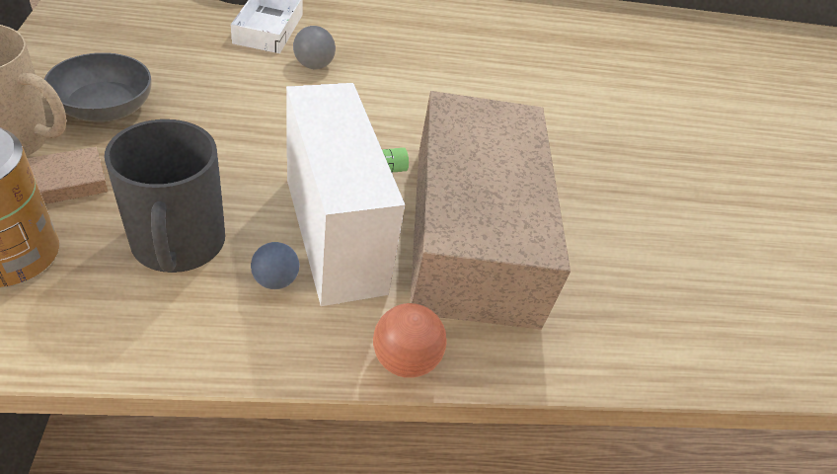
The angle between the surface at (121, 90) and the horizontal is 0°.
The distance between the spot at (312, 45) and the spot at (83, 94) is 25 centimeters.
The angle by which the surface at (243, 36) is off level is 90°.
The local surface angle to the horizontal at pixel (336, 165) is 0°.
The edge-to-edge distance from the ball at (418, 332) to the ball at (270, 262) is 8 centimeters.
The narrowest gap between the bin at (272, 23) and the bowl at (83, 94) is 13 centimeters.
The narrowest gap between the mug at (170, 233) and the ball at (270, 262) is 4 centimeters.
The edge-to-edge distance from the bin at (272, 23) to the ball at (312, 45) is 2 centimeters.
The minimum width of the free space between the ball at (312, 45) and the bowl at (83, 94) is 16 centimeters.
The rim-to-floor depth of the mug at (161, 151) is 10 centimeters.
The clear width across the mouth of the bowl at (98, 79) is 10 centimeters.
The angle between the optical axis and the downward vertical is 44°.
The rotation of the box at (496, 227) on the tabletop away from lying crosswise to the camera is 88°.
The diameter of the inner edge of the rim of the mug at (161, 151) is 7 centimeters.
